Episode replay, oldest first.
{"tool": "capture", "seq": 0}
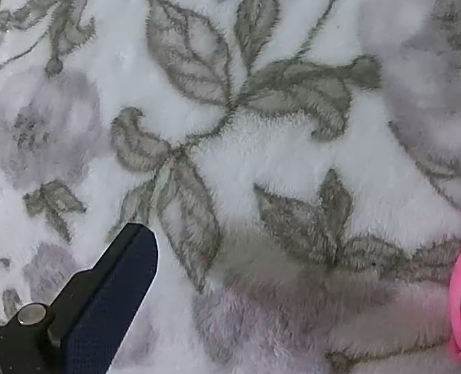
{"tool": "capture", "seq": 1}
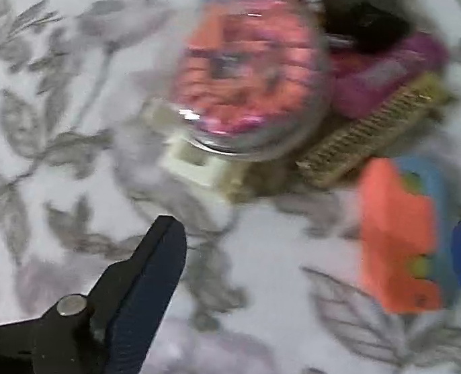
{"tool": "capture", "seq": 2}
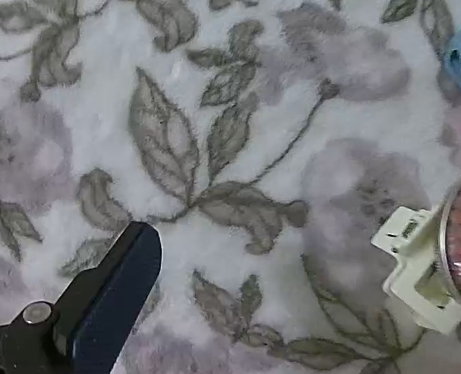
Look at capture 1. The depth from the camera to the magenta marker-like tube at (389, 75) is 6.9 inches.
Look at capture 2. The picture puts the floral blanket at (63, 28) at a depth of 7.1 inches.
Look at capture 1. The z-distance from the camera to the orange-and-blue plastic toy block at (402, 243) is 6.4 inches.
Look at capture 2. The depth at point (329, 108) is 7.1 inches.
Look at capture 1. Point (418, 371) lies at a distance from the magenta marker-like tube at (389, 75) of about 5.6 inches.
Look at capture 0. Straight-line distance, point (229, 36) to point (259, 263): 3.1 inches.
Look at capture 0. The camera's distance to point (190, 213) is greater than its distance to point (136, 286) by 1.0 inches.
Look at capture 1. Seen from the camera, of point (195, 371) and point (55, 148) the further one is point (55, 148).
